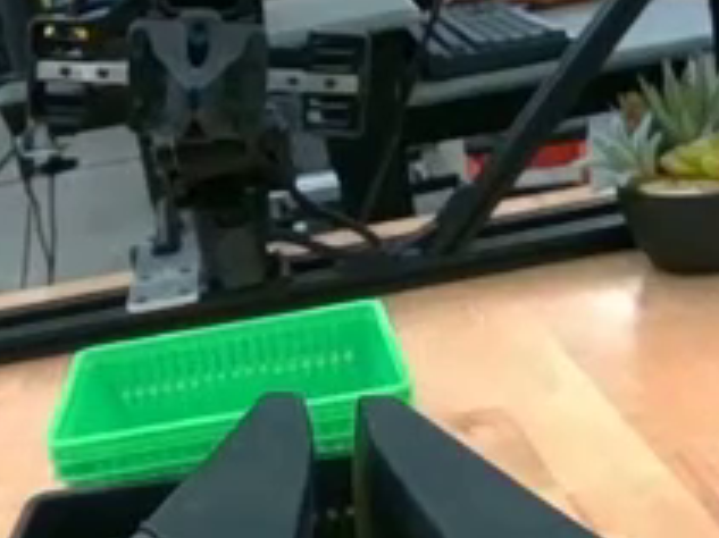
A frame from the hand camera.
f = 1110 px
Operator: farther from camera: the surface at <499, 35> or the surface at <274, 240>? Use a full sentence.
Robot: When the surface at <499, 35> and the surface at <274, 240> are compared by camera distance, the farther is the surface at <499, 35>.
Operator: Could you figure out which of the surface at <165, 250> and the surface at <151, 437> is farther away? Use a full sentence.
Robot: Depth comparison of the surface at <165, 250> and the surface at <151, 437>: the farther is the surface at <165, 250>.
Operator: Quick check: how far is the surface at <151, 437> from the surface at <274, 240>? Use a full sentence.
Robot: The surface at <151, 437> and the surface at <274, 240> sit about 38.7 cm from each other.
